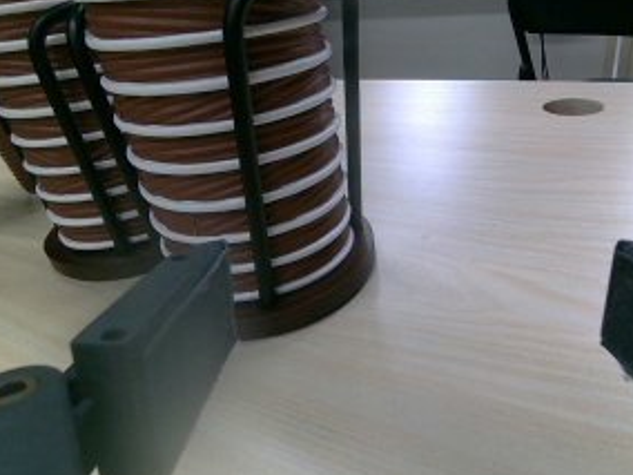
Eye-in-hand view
> Where along the depth axis is pixel (x=288, y=152), counting from the camera, in centimetres?
It's 18.1 centimeters away.
> Tell me the distance between the camera and pixel (x=371, y=25). Report lengths in centimetres.
Estimated at 164.5 centimeters.
> Which lies at a shorter distance from the camera: pixel (x=252, y=190) or pixel (x=114, y=398)?
Looks like pixel (x=114, y=398).
> What's the straight distance from pixel (x=114, y=398) over to pixel (x=569, y=72), in centimetres?
Straight line: 160.6 centimeters.
> Which is nearest the camera out of pixel (x=569, y=72) and pixel (x=39, y=460)?
I'd say pixel (x=39, y=460).
> how far away is pixel (x=487, y=342) from the camera in this shot
Report lengths in centimetres.
Estimated at 18.0 centimeters.
> What's the 3D distance pixel (x=487, y=342) to pixel (x=39, y=460), in centimetres?
Approximately 15.9 centimeters.
